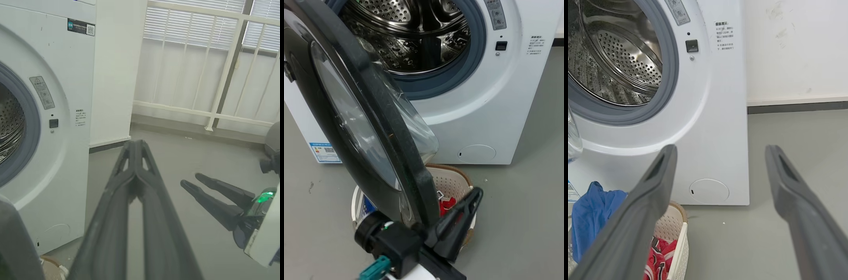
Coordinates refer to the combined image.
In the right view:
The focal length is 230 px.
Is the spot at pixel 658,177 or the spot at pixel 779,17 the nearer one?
Measured from the camera, the closer of the spot at pixel 658,177 and the spot at pixel 779,17 is the spot at pixel 658,177.
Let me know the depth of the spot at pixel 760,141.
The camera sees the spot at pixel 760,141 at a depth of 95.1 cm.
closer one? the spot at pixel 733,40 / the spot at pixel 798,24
Between the spot at pixel 798,24 and the spot at pixel 733,40, the nearer to the camera turns out to be the spot at pixel 733,40.
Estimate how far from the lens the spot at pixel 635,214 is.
The photo places the spot at pixel 635,214 at a depth of 7.7 cm.
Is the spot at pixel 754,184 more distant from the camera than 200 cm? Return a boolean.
false
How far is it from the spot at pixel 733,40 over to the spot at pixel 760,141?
The 3D distance between the spot at pixel 733,40 and the spot at pixel 760,141 comes to 61.4 cm.
